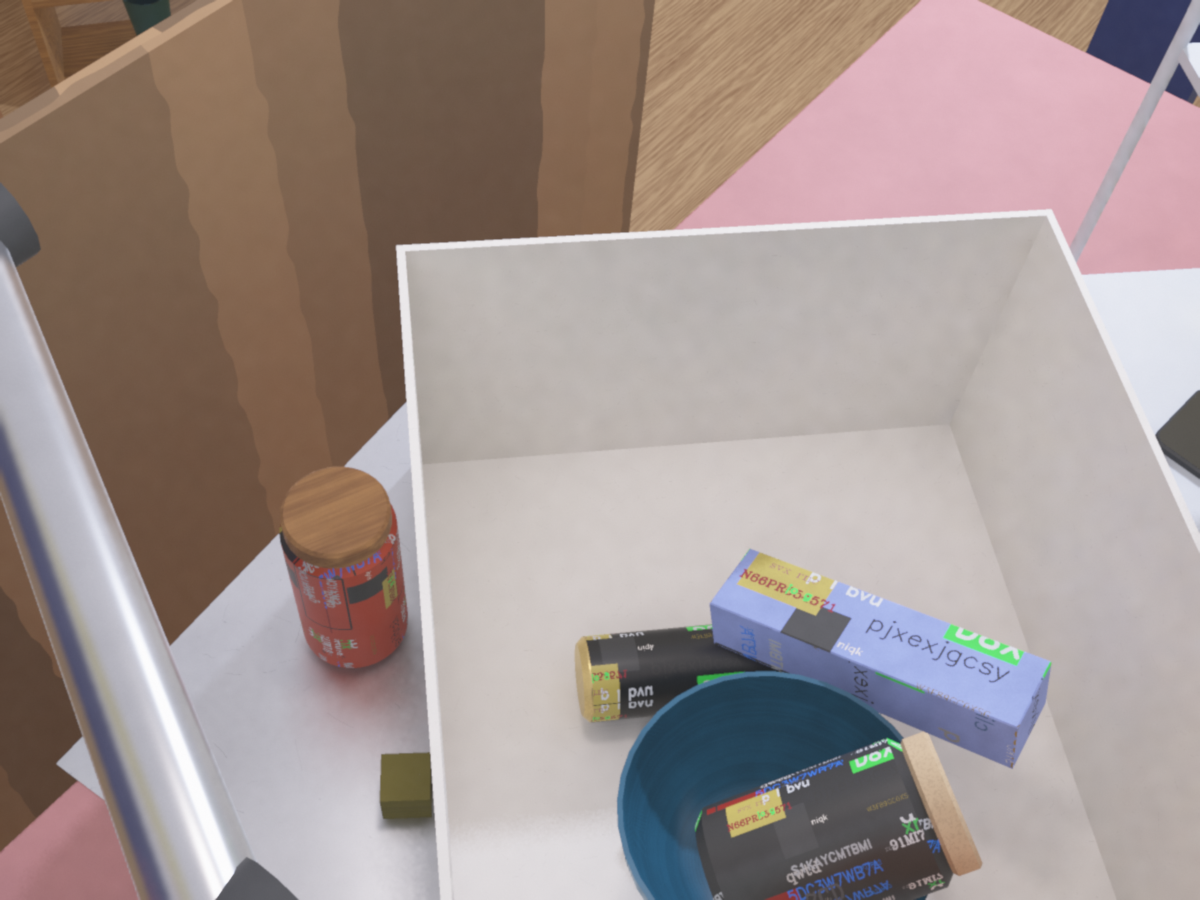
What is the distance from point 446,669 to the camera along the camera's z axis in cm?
85.7

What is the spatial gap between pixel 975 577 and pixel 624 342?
29.5 cm

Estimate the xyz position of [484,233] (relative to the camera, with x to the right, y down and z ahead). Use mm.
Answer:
(-135, -253, 1562)

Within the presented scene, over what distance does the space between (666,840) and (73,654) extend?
1.208 feet

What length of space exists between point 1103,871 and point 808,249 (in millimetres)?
416

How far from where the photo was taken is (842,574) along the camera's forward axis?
91.6 centimetres

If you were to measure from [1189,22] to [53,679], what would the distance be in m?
1.163

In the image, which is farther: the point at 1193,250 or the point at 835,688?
the point at 1193,250

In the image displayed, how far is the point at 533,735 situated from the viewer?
0.834 m

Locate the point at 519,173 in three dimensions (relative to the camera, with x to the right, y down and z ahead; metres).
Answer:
(-0.093, -0.321, 1.552)

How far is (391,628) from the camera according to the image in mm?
835

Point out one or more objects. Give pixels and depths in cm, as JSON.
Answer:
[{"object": "jar", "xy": [841, 830], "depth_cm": 63.9}, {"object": "cube", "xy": [406, 785], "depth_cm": 78.4}]

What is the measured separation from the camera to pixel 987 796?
830 millimetres

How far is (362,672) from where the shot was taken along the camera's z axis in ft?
2.805

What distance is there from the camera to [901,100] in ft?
3.976

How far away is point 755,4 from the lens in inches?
100.17

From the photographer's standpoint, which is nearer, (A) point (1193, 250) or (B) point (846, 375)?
(B) point (846, 375)

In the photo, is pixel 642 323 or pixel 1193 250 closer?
pixel 642 323
